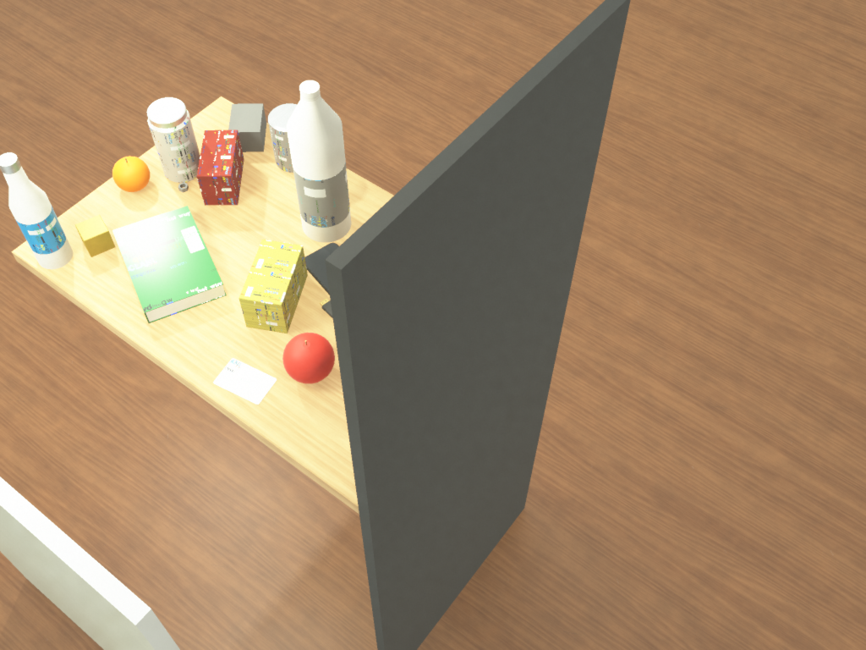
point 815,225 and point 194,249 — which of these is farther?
point 815,225

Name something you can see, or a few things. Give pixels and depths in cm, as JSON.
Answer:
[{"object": "book", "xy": [168, 264], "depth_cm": 156.8}, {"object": "box", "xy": [221, 168], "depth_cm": 164.0}]

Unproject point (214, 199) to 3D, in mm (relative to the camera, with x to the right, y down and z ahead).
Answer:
(-395, -227, 1676)

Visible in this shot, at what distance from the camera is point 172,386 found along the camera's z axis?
2.495 metres

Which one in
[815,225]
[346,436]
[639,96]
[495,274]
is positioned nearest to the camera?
[495,274]

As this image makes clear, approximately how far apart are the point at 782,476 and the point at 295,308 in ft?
4.713

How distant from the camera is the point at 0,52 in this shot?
3303mm

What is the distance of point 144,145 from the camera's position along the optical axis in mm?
3031

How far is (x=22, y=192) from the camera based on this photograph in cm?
146.6

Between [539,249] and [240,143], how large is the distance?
2.251ft

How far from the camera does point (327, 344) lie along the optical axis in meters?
1.438

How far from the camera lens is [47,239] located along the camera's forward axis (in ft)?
5.065

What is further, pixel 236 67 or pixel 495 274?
pixel 236 67

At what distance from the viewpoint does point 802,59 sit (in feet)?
10.874

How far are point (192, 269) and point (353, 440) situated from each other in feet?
1.860

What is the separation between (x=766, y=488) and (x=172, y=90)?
2291 mm

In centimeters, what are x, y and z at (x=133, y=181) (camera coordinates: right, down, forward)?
(-53.9, -25.8, 166.6)

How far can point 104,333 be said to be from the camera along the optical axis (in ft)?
8.508
